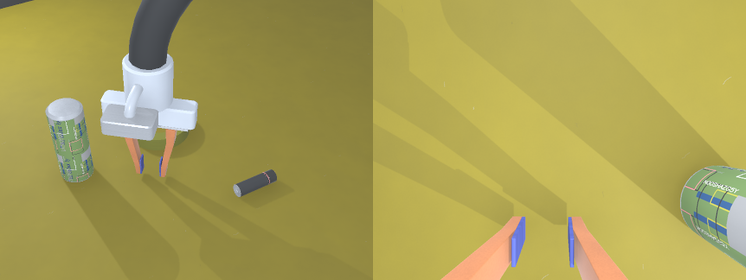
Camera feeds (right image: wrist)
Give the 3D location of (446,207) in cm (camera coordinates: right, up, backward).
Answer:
(-8.2, -4.9, -14.6)

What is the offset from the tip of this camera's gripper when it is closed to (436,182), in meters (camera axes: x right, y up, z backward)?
(-0.080, 0.029, -0.007)

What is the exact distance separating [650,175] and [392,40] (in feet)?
0.684

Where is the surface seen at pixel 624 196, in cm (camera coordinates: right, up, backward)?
(4.7, -4.1, -14.7)

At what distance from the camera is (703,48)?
0.146 m

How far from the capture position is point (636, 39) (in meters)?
0.146

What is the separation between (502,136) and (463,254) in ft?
0.296

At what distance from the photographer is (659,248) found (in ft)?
0.485

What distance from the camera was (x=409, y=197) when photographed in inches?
5.73

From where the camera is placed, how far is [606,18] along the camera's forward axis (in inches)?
5.72

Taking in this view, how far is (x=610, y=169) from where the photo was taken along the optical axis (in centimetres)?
14.7

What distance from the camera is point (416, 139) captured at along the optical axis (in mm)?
145

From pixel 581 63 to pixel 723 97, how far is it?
0.106 metres

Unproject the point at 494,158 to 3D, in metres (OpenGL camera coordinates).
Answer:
(-0.047, -0.013, -0.146)

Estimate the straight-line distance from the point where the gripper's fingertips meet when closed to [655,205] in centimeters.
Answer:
8.0

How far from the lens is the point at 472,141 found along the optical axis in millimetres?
146

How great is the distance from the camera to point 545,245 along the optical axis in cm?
14.7

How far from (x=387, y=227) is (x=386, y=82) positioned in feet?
0.341

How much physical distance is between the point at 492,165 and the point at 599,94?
9.3 centimetres

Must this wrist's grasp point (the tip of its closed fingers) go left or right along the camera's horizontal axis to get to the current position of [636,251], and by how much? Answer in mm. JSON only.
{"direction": "right", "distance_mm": 65}

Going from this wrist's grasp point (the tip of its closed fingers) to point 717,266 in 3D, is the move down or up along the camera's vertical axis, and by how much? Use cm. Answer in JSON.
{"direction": "down", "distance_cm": 3.3}

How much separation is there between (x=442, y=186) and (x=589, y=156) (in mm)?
109
